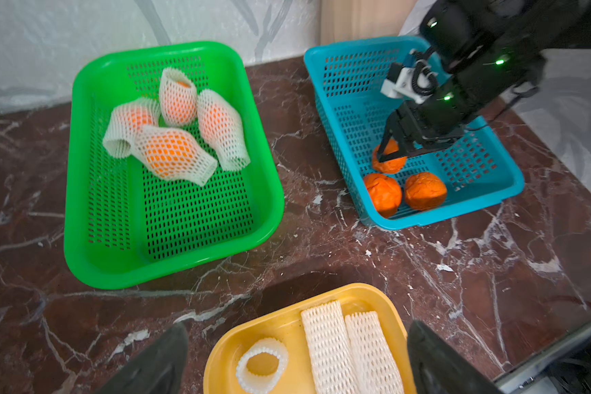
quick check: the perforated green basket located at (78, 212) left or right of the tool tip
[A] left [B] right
A
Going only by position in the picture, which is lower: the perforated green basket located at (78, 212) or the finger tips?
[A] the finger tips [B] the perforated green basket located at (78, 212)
A
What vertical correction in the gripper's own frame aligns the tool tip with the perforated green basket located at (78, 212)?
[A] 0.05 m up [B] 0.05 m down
B
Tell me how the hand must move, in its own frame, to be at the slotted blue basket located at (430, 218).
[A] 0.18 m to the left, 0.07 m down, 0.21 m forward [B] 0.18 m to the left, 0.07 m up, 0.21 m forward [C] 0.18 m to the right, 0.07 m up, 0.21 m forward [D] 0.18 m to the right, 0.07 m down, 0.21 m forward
D
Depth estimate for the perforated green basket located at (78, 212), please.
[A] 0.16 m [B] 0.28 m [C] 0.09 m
B
